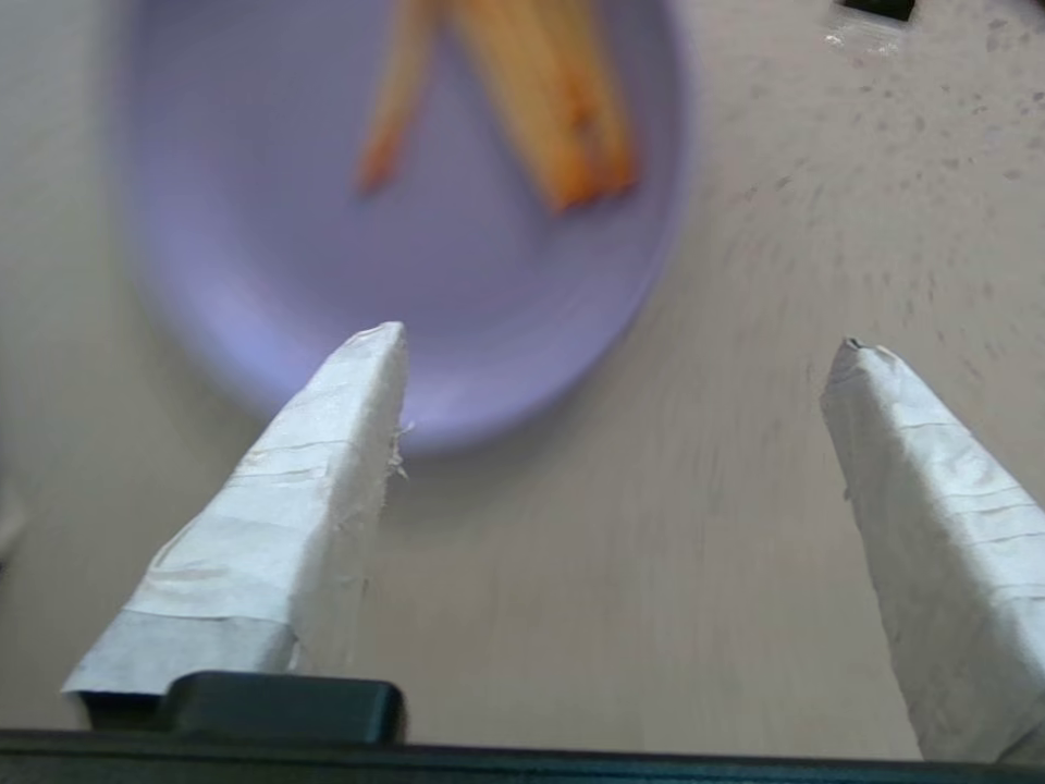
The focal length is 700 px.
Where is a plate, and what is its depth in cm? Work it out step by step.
Pixel: (309, 240)
Edges: (127, 228), (676, 228)
Apparent size = 676 - 127 = 549 px
Physical size ≈ 20.2 cm
Distance = focal length * physical size / apparent size = 700 * 20.2 / 549 = 25.8 cm
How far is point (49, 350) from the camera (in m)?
0.30
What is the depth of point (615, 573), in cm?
27.1
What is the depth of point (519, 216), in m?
0.25
